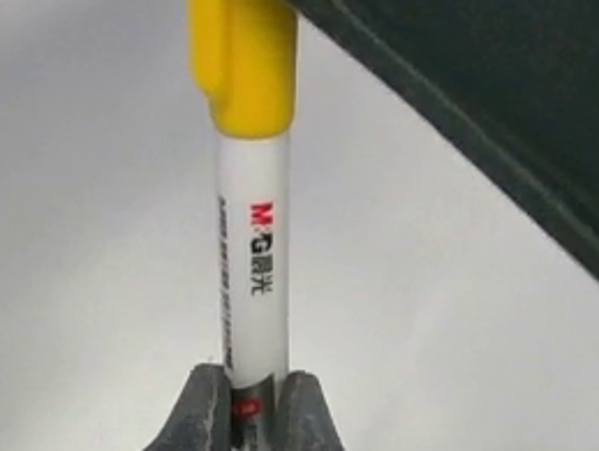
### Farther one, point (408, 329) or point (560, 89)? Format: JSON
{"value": "point (408, 329)"}

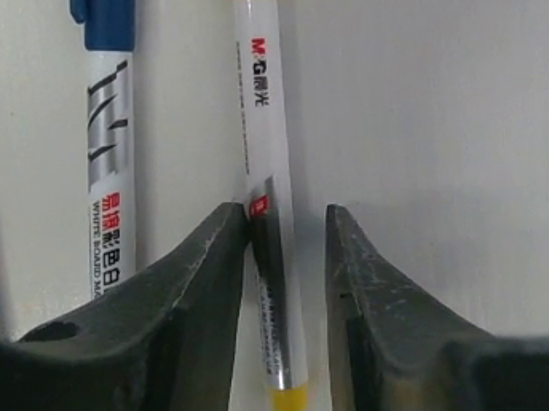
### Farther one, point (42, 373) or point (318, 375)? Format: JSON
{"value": "point (318, 375)"}

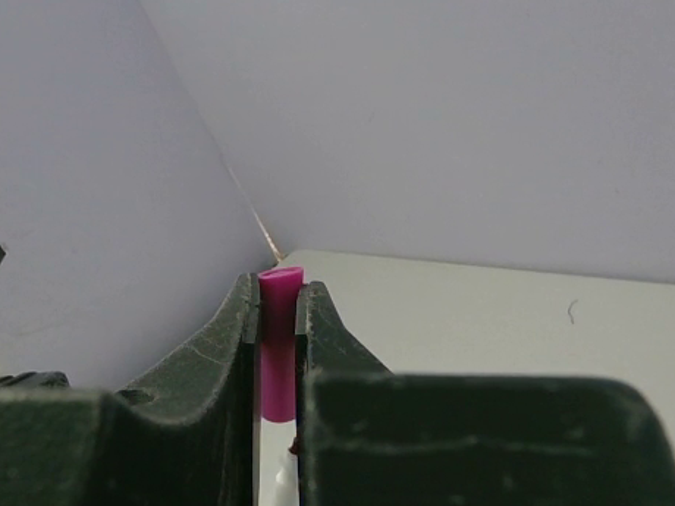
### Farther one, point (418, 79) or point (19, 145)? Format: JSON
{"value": "point (19, 145)"}

